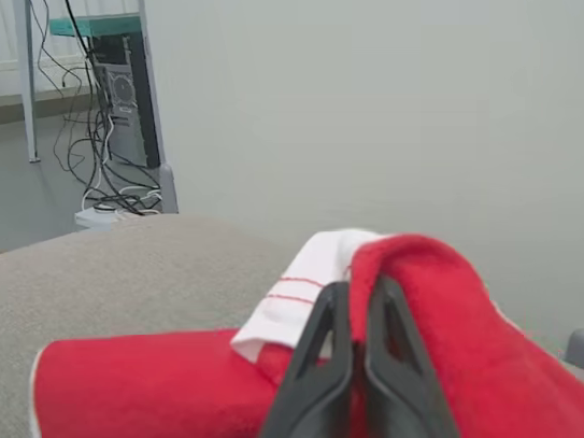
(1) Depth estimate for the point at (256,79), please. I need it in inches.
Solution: I'd say 35.2 in.
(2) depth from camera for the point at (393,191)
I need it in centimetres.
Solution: That's 75.6 cm.
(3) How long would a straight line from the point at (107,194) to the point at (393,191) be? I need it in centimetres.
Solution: 109.9 cm or so.
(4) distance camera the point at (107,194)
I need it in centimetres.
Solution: Approximately 161.6 cm.
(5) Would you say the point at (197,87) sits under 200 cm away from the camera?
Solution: yes
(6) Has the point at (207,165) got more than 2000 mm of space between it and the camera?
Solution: no
